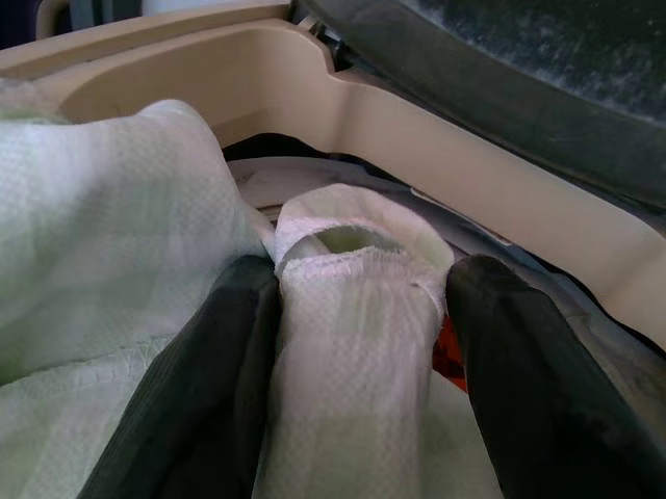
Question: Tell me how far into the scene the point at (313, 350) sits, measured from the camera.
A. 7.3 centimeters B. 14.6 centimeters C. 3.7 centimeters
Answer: A

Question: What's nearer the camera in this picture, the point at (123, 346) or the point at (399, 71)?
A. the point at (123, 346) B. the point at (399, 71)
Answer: A

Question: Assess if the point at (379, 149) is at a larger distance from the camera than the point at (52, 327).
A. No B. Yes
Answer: B

